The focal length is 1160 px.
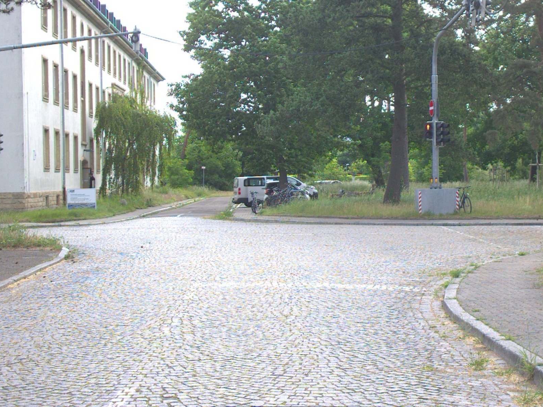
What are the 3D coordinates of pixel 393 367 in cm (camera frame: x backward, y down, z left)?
(-951, 133, -100)

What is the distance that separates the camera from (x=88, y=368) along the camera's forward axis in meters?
9.39

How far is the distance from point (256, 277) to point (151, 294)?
272 centimetres

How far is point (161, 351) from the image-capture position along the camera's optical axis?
33.6ft

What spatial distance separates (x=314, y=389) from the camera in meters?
8.46

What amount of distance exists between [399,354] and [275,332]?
5.77 ft

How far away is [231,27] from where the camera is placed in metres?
61.4

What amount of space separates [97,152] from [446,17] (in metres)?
33.6

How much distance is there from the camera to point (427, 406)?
7.83 m

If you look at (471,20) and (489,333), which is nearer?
(489,333)

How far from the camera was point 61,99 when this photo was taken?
5971 cm

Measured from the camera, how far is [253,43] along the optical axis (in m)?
63.7

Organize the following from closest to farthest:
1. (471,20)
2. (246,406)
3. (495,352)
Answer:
1. (246,406)
2. (495,352)
3. (471,20)

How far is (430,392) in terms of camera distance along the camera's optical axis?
841 centimetres

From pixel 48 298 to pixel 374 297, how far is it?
14.3ft

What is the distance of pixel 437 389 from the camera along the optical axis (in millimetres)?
8491

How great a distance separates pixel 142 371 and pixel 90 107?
60.5 m

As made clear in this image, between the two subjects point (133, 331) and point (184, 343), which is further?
point (133, 331)

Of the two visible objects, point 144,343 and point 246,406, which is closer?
point 246,406

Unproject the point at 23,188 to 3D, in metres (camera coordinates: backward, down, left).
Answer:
(-53.04, -0.68, 11.29)

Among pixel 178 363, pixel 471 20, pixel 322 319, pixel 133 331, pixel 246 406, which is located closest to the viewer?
pixel 246 406

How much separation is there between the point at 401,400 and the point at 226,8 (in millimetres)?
56828

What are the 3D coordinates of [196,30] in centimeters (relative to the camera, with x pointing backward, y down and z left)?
(-6249, -927, 404)
